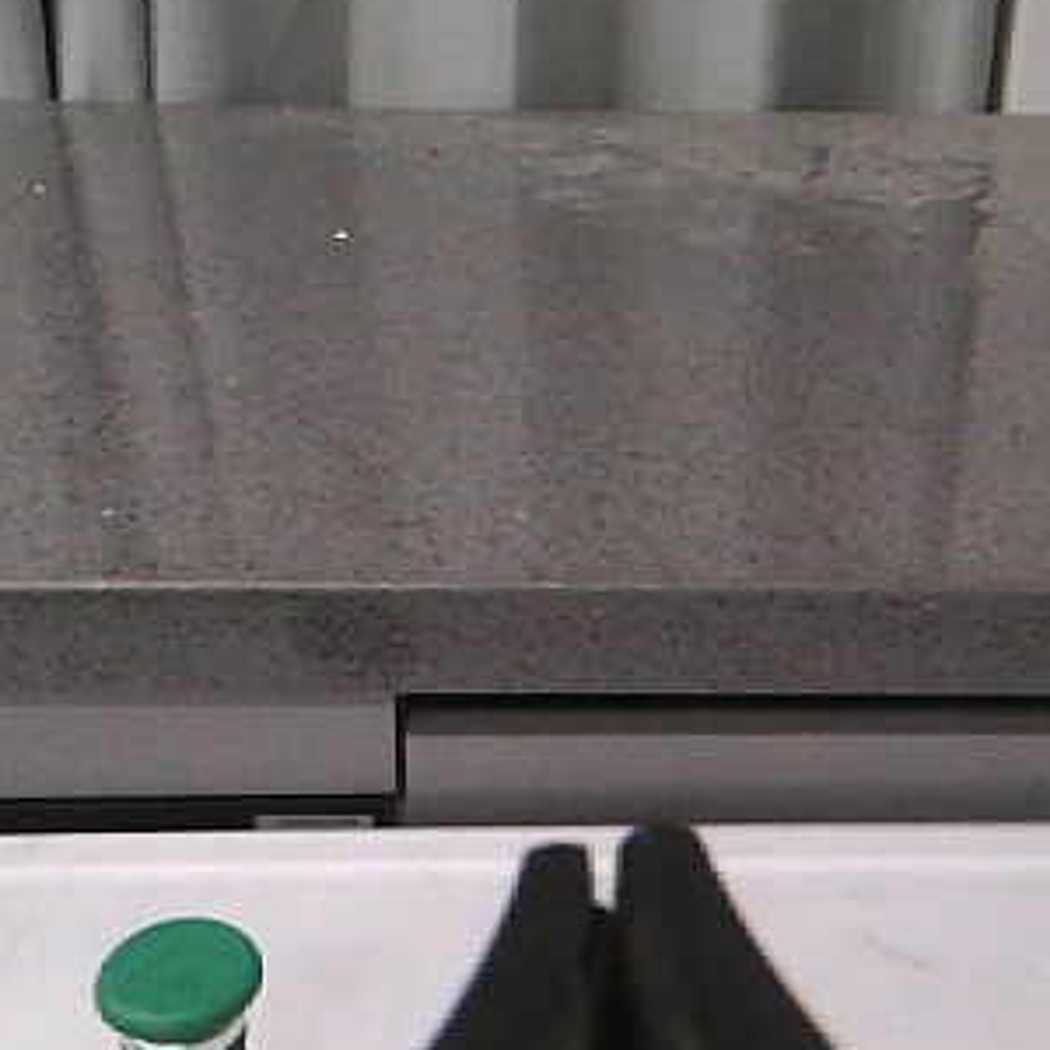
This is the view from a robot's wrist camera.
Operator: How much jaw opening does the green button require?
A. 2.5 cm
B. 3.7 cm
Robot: B.
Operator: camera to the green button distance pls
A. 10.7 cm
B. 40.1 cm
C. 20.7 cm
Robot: B.
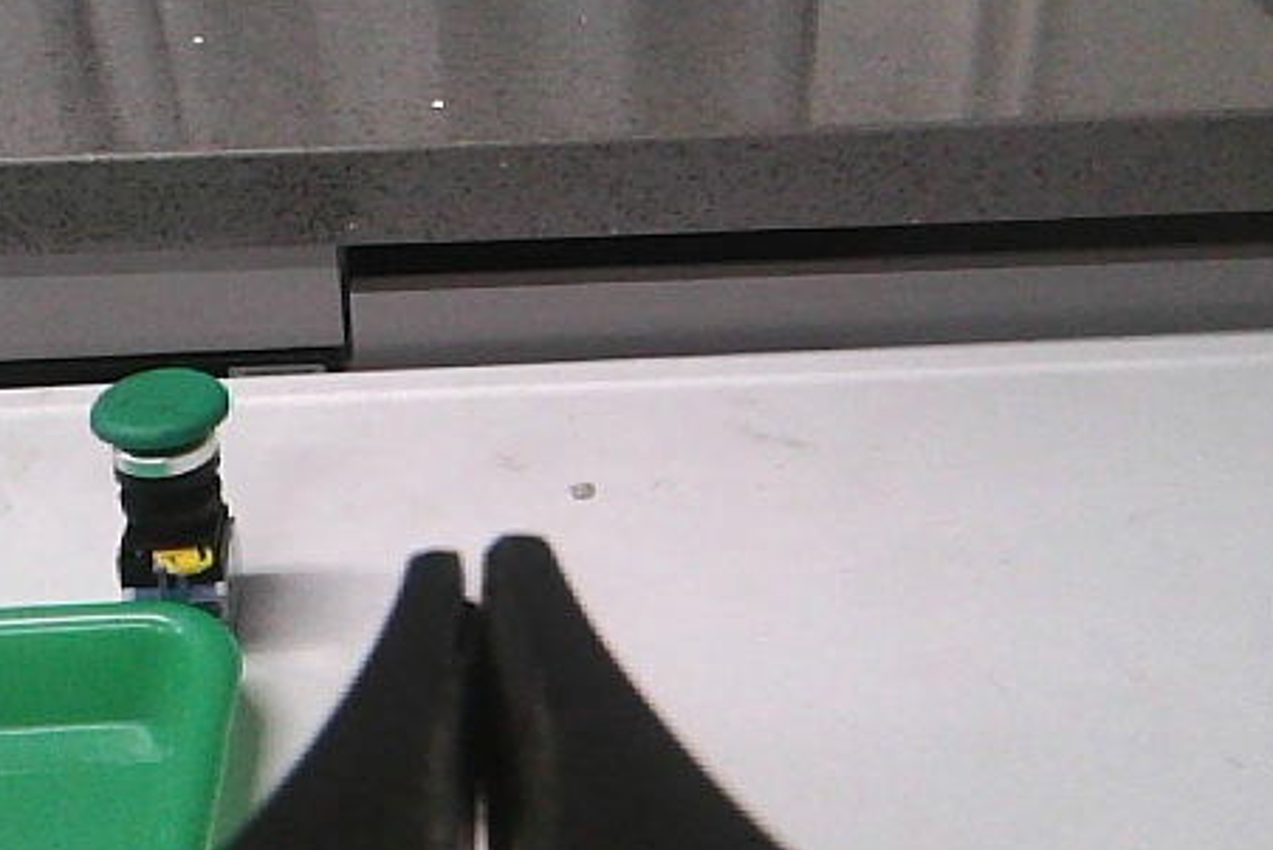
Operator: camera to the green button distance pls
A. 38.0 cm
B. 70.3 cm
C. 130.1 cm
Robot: A.
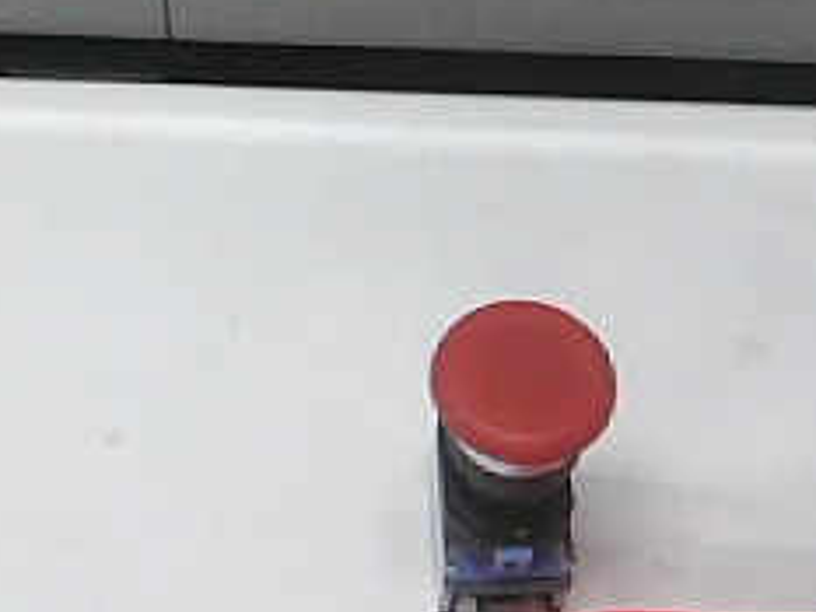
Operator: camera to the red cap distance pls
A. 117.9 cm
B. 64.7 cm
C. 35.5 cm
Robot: C.
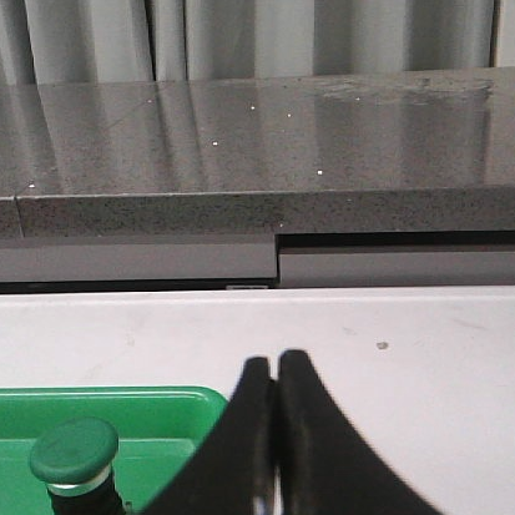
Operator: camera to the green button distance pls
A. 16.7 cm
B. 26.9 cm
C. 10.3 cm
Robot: B.
